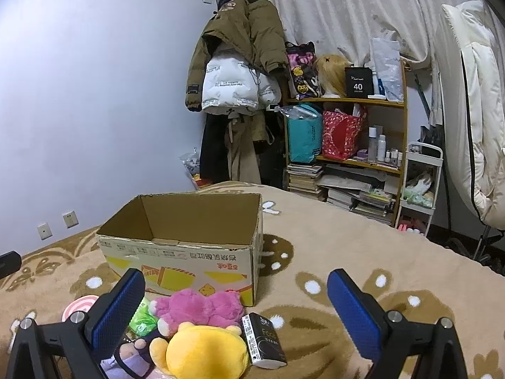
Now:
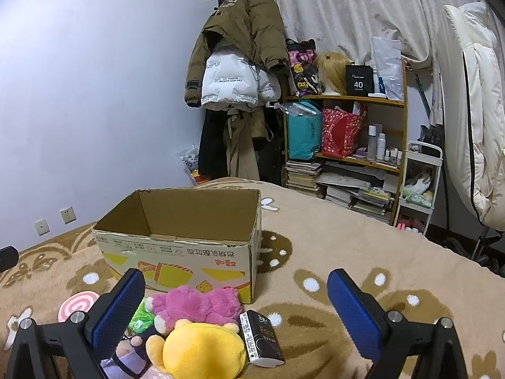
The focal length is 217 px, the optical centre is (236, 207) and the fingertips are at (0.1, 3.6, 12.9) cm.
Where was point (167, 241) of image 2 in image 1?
[170, 245]
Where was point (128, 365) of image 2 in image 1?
[132, 368]
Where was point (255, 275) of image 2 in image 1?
[257, 278]
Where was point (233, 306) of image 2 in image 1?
[235, 309]
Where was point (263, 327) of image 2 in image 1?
[265, 329]
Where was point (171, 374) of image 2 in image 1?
[175, 376]
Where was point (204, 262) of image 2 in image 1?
[206, 266]
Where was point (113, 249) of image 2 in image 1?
[117, 253]
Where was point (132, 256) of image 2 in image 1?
[135, 260]
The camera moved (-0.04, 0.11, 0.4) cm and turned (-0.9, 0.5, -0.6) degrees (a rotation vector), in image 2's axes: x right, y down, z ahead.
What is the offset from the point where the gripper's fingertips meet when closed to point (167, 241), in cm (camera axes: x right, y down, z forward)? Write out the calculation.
Match in image 1: (170, 245)
Lens distortion: small
Corrected for the turn = (170, 245) rotated by (0.9, -0.5, 0.6) degrees = (168, 241)
Disparity in x = 168 - 167 = 1 px, too small to triangulate
Depth by eye ≈ 24.7 cm
Right of the camera ≈ -8.2 cm
Down from the camera ≈ 4.0 cm
Offset = (right, down, depth) - fingertips = (-8.2, 4.0, 24.7) - (0.1, 3.6, 12.9) = (-8.3, 0.4, 11.8) cm
If I closed now, would that point be between the fingertips? no
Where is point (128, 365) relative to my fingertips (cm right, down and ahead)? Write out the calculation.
Match in image 1: (132, 368)
Lens distortion: too large to triangulate
Depth by eye ≈ 16.0 cm
Right of the camera ≈ -11.3 cm
Down from the camera ≈ 16.5 cm
Offset = (right, down, depth) - fingertips = (-11.3, 16.5, 16.0) - (0.1, 3.6, 12.9) = (-11.4, 12.9, 3.1) cm
If I closed now, would that point be between the fingertips? no
